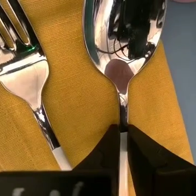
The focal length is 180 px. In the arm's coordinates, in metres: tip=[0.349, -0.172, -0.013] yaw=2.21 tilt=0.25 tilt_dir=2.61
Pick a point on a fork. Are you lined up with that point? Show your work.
Fork: at (22, 65)
Going straight down, the gripper lands at: (120, 130)
Gap right in the picture: about -0.052 m
Gap up in the picture: about 0.041 m
Picture right, in the arm's axes = (cos(yaw), sin(yaw)) = (cos(2.21), sin(2.21)) = (-0.597, 0.803)
Picture up, in the arm's axes = (-sin(yaw), cos(yaw)) = (-0.803, -0.597)
Move = gap right * picture right + gap up * picture up = -0.052 * (-0.597, 0.803) + 0.041 * (-0.803, -0.597) = (-0.002, -0.066) m
Goal = tip + move = (0.349, -0.172) + (-0.002, -0.066) = (0.347, -0.238) m
Distance to move = sqrt((-0.002)^2 + (-0.066)^2) = 0.066 m
Lined up (within 0.02 m)? 0.066 >= 0.02, so no
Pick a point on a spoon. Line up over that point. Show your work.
Spoon: at (125, 37)
Going straight down, the gripper lands at: (120, 130)
Gap right in the picture: about -0.001 m
Gap up in the picture: about 0.054 m
Picture right, in the arm's axes = (cos(yaw), sin(yaw)) = (cos(2.21), sin(2.21)) = (-0.597, 0.803)
Picture up, in the arm's axes = (-sin(yaw), cos(yaw)) = (-0.803, -0.597)
Move = gap right * picture right + gap up * picture up = -0.001 * (-0.597, 0.803) + 0.054 * (-0.803, -0.597) = (-0.043, -0.033) m
Goal = tip + move = (0.349, -0.172) + (-0.043, -0.033) = (0.306, -0.205) m
Distance to move = sqrt((-0.043)^2 + (-0.033)^2) = 0.054 m
Lined up before the move (within 0.02 m)? 0.054 >= 0.02, so no
